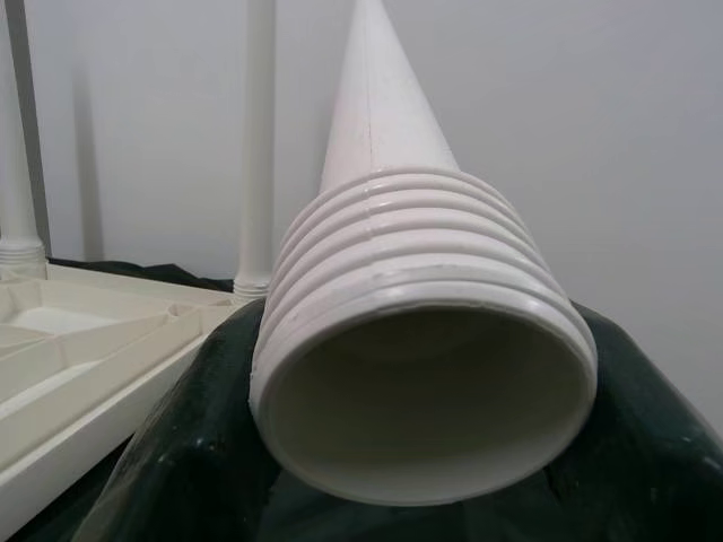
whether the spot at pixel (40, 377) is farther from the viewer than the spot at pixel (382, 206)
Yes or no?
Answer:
yes
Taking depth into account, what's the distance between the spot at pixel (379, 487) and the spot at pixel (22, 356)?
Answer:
Roughly 406 millimeters in a straight line.
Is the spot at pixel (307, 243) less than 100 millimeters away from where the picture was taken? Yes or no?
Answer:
yes
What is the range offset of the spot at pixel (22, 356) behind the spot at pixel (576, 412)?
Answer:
The spot at pixel (22, 356) is 302 millimeters farther back.
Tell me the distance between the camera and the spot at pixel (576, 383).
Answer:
I'd estimate 62 millimeters.
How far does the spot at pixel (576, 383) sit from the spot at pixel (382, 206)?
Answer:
~36 millimeters
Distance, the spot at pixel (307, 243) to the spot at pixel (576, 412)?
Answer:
Roughly 44 millimeters in a straight line.
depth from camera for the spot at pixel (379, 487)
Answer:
Around 69 millimeters.
